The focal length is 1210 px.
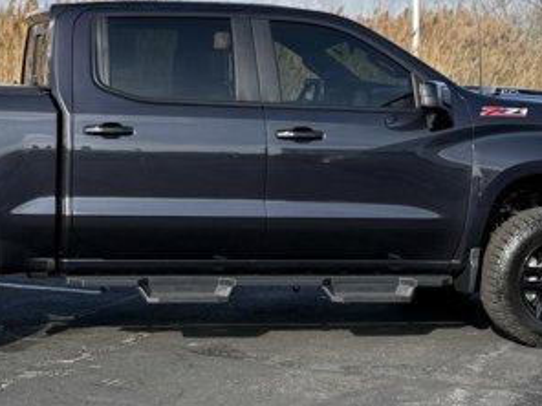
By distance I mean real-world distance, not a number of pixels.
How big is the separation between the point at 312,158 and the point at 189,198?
0.70 m

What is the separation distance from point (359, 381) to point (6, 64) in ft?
35.5

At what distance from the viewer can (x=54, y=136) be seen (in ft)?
20.6

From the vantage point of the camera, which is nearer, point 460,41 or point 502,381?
point 502,381

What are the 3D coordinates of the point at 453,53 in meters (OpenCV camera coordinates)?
(4.11, -3.39, 27.75)

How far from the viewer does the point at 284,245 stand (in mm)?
6615

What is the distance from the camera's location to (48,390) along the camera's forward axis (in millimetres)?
5902

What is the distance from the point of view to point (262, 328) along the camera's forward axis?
7.43m

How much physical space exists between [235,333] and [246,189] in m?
1.14

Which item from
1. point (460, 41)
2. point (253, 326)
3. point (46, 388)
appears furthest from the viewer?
point (460, 41)

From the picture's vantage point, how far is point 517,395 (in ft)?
19.8

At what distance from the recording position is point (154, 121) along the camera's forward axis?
640 cm

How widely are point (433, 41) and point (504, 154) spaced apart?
21310 mm

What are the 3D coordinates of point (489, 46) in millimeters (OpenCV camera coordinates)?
(5562, -4002, 31316)

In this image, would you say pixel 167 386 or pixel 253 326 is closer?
pixel 167 386

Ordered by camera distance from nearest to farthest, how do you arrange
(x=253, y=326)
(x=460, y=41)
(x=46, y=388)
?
(x=46, y=388) → (x=253, y=326) → (x=460, y=41)

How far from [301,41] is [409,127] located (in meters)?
0.77

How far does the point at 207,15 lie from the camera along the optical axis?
263 inches

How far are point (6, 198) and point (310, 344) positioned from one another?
195cm

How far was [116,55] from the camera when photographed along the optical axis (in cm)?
655

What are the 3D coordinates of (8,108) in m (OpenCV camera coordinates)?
(-1.38, -0.49, 6.28)

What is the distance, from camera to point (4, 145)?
6.24 meters
